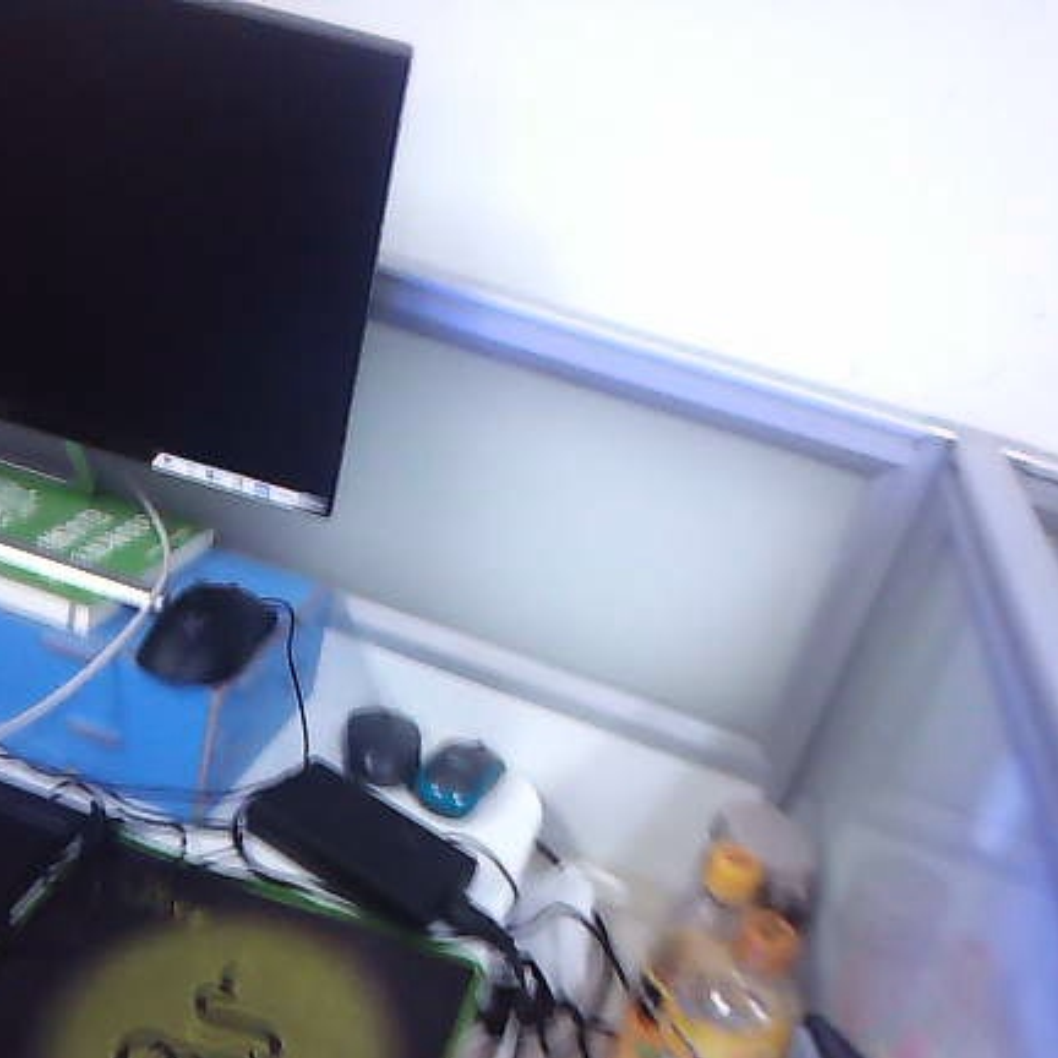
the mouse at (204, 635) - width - 6.9 cm
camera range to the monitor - 75.7 cm
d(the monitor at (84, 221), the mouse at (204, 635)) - 29.2 cm
